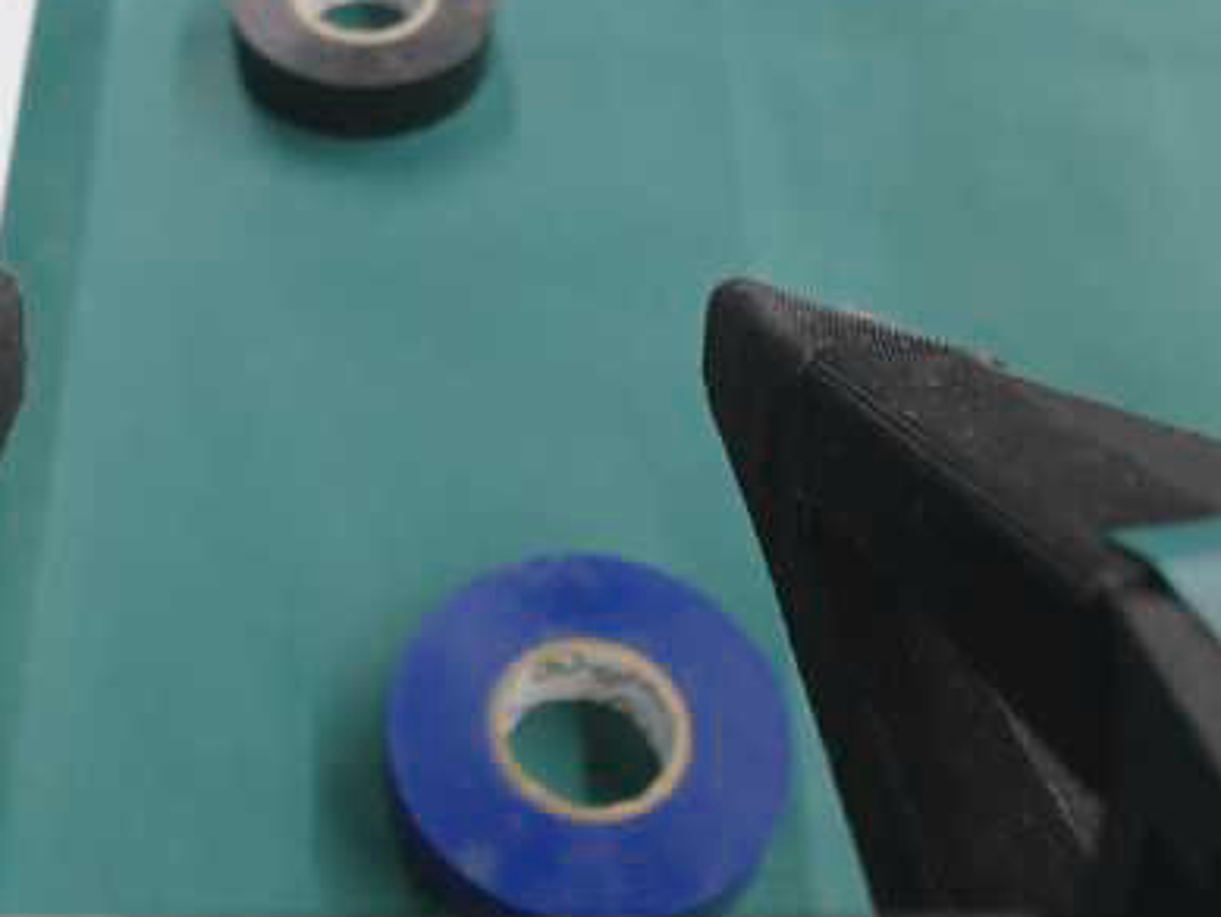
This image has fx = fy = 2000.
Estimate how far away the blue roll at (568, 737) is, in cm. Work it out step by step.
Physical size ≈ 7.4 cm
Edges: (387, 737), (786, 737)
Size in pixels = 786 − 387 = 399 px
Distance from the camera = focal length × physical size / size in pixels = 2000 × 7.4 / 399 = 37.1 cm
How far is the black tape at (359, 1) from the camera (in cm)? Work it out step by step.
Physical size ≈ 6.3 cm
Edges: (233, 20), (491, 20)
Size in pixels = 491 − 233 = 258 px
Distance from the camera = focal length × physical size / size in pixels = 2000 × 6.3 / 258 = 48.8 cm
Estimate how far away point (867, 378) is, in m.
0.132
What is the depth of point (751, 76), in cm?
50.8
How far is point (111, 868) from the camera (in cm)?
36.8
